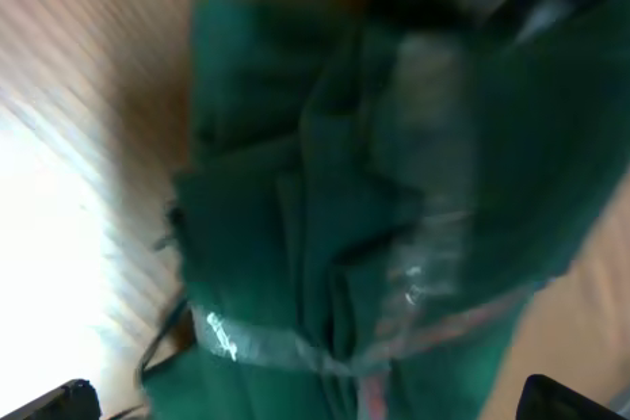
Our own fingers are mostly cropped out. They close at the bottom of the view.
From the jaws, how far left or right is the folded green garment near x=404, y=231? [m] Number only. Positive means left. -0.025
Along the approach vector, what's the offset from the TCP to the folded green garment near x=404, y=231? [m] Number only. 0.022
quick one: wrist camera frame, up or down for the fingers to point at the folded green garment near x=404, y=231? up
